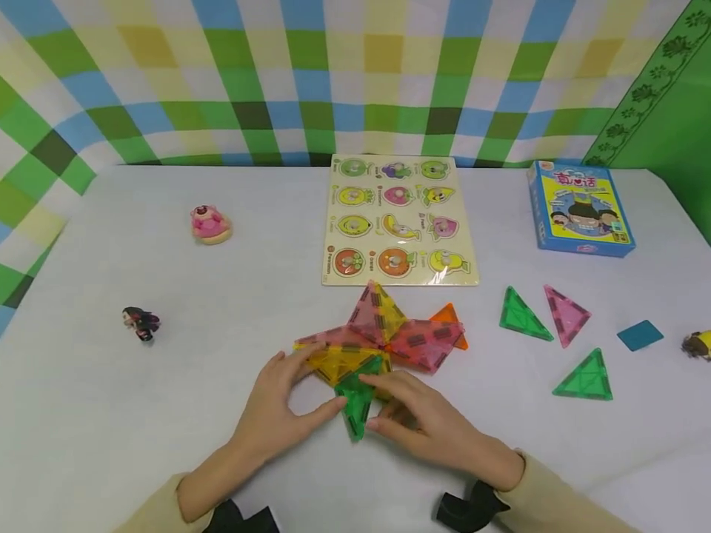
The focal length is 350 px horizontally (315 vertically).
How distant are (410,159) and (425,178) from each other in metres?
0.06

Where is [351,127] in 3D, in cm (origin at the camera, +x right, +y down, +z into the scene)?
(-0.5, -25.9, 58.8)

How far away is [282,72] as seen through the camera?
51.3 cm

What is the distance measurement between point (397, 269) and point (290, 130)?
1.098ft

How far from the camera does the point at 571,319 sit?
44.5 cm

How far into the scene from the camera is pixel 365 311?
43.3cm

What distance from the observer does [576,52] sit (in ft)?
1.48

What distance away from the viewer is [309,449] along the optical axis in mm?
366

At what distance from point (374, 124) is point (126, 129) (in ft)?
1.30

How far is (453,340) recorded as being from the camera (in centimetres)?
41.1

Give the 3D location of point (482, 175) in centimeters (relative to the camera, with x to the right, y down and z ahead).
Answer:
(22.9, -18.3, 60.9)

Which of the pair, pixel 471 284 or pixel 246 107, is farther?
pixel 246 107

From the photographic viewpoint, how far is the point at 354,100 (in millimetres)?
542

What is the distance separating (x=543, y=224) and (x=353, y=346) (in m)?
0.36

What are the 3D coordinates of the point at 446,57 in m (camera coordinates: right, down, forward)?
(0.126, -0.319, 0.471)

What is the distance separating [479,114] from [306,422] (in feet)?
1.80

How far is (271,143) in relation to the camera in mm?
634

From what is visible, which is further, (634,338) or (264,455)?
(634,338)

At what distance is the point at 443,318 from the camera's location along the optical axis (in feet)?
1.48

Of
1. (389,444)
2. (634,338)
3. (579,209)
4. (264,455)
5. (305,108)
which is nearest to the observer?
(264,455)

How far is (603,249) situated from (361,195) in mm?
387

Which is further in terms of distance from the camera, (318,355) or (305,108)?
(305,108)

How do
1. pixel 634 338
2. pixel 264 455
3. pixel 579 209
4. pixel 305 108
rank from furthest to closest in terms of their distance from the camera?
1. pixel 305 108
2. pixel 579 209
3. pixel 634 338
4. pixel 264 455
